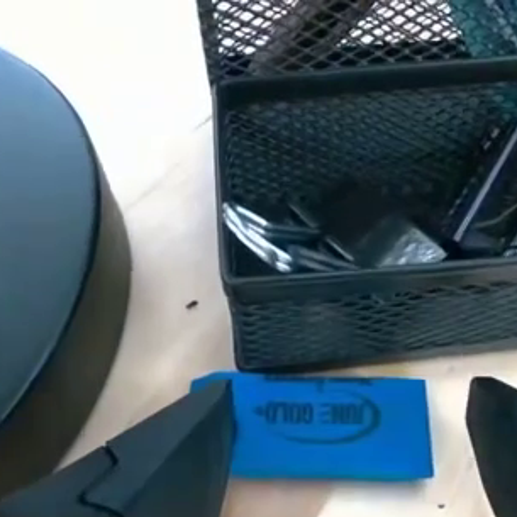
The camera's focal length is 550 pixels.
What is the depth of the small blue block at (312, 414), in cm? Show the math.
Actual size ≈ 1.9 cm
Edges: (311, 479), (314, 379)
Size in the image = √((314 - 311)² + (479 - 379)²) = 100 px
Distance = focal length · actual size / size in the image = 550 · 1.9 / 100 = 10.4 cm
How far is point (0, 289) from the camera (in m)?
0.10
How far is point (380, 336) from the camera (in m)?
0.11
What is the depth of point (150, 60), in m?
0.16
